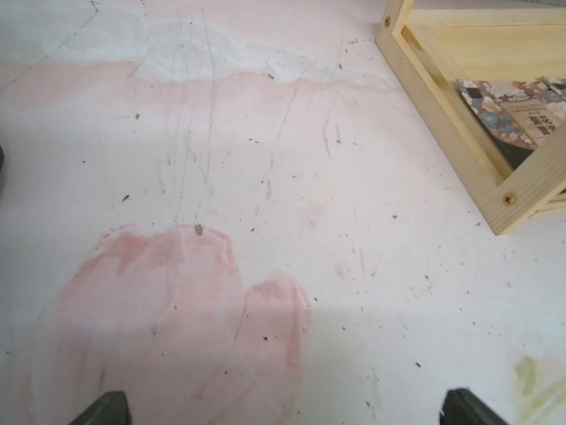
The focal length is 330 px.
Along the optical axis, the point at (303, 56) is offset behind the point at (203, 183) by 7.5 centimetres.
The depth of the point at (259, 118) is 21.5 centimetres.
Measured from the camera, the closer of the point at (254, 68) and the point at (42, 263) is the point at (42, 263).
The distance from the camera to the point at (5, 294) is 14.0 centimetres.
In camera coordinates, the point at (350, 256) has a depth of 16.9 centimetres.
